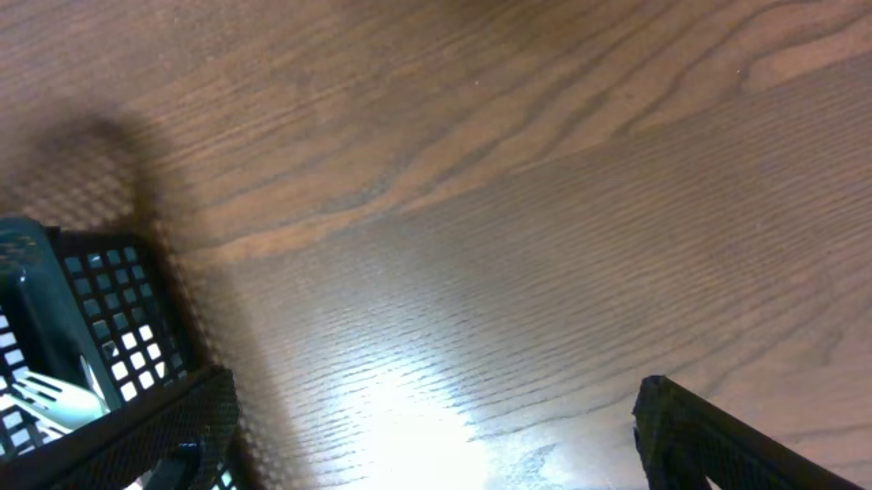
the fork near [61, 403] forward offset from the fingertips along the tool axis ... 0.143 metres
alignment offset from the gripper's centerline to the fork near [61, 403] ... left 0.242 metres / down 0.143 metres
